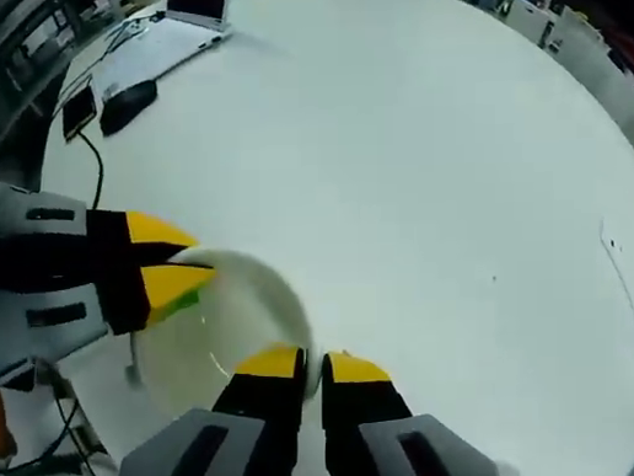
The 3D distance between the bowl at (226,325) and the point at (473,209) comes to 8.2 in.
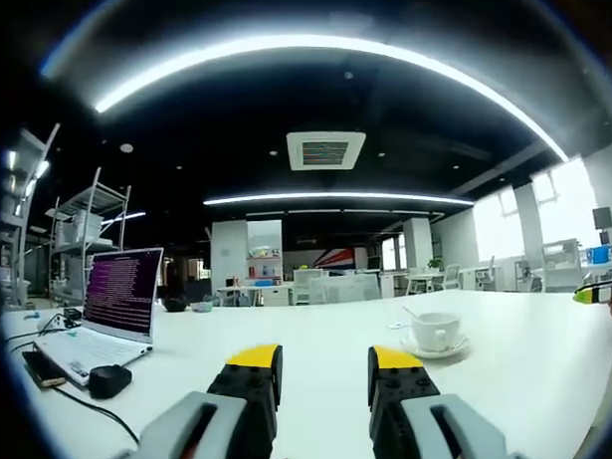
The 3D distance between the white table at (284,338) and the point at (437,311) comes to 21.9 in.
